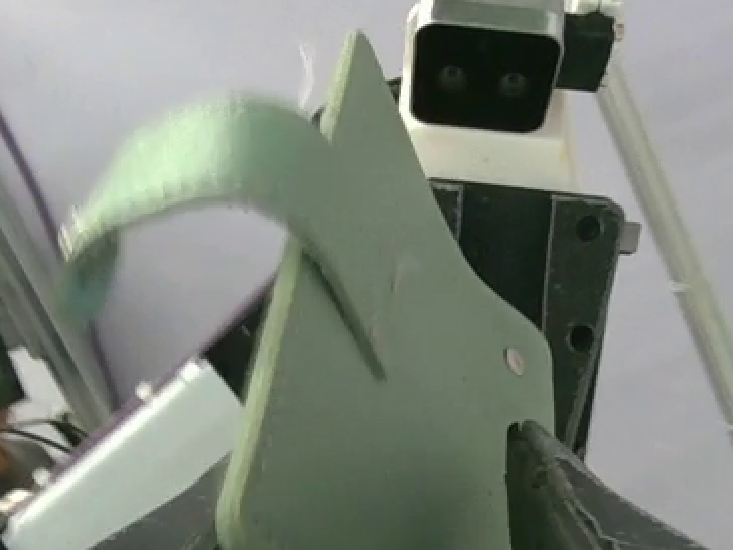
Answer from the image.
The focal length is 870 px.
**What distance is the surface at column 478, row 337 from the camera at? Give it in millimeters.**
175

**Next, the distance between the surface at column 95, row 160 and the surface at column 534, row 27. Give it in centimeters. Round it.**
60

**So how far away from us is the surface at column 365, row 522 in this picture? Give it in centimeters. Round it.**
12

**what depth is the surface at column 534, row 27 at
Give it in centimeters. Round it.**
25

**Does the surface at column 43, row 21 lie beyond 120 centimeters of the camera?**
No

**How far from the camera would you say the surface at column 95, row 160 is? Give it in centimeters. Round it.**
78

